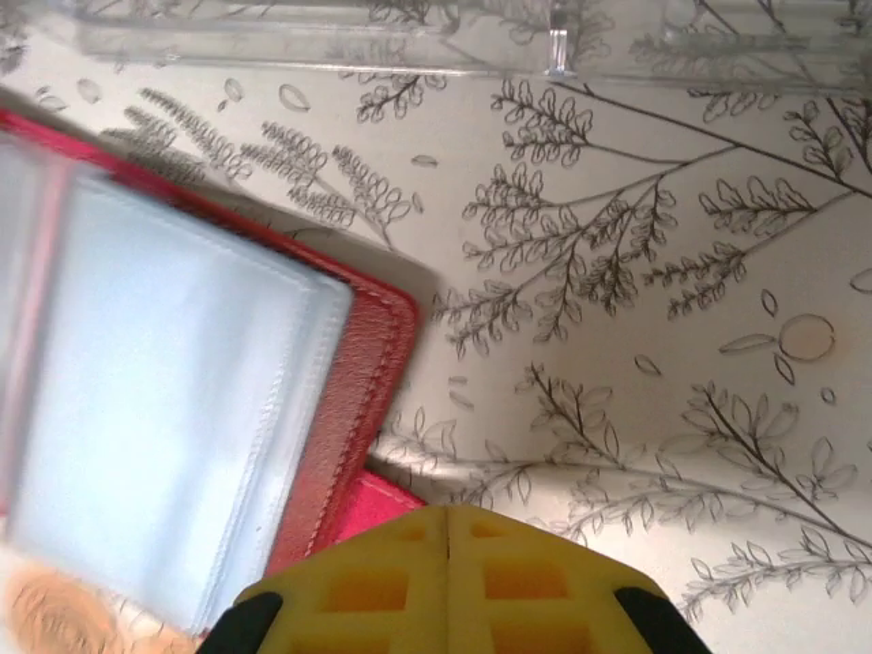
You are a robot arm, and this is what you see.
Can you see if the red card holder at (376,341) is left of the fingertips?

yes

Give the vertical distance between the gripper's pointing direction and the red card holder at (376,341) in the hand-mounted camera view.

up: 2.2 centimeters

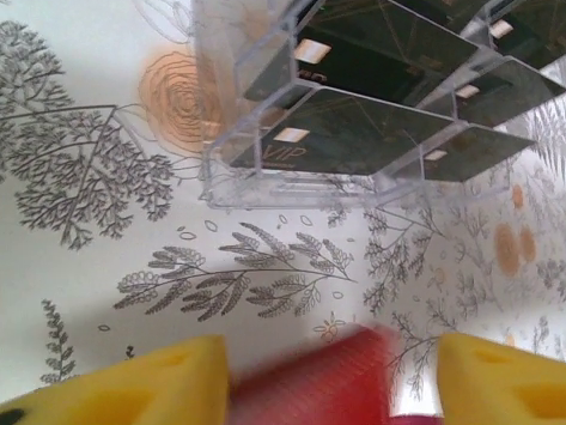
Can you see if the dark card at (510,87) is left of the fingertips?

no

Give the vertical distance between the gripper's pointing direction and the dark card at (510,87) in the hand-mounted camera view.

up: 1.2 centimeters

